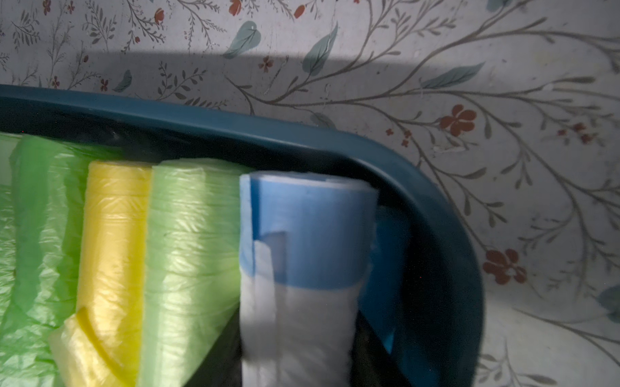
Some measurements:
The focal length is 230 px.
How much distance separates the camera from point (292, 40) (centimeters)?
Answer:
approx. 15 centimeters
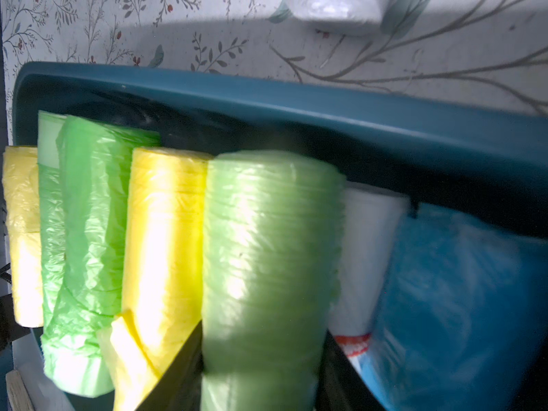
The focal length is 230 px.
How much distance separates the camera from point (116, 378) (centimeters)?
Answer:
approx. 10 centimeters
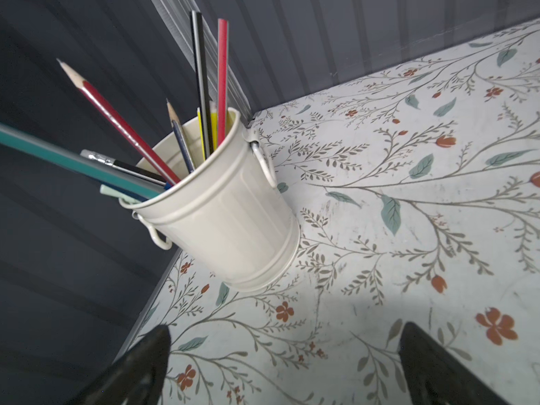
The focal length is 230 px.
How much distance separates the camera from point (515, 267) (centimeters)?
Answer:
approx. 13 centimeters
